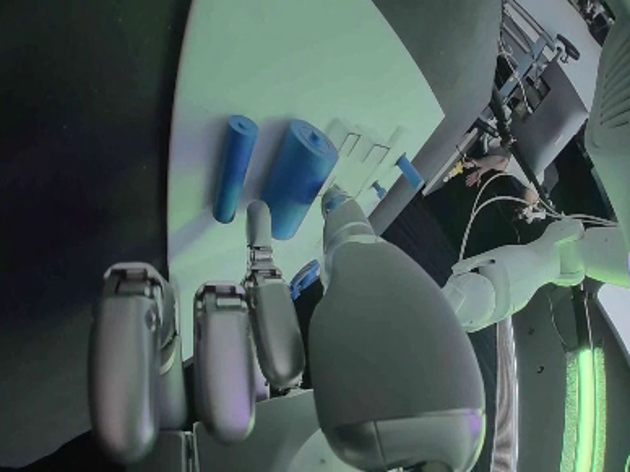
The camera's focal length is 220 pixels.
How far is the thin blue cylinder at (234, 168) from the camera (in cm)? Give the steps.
Real size ≈ 4.9 cm
Edge pixels: (223, 223), (245, 116)
Size in pixels = sqrt((245 - 223)^2 + (223 - 116)^2) = 109 px
Distance = focal length * real size / size in pixels = 220 * 4.9 / 109 = 9.9 cm
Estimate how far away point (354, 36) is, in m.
0.092
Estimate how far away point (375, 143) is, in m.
0.161
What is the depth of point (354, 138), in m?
0.147
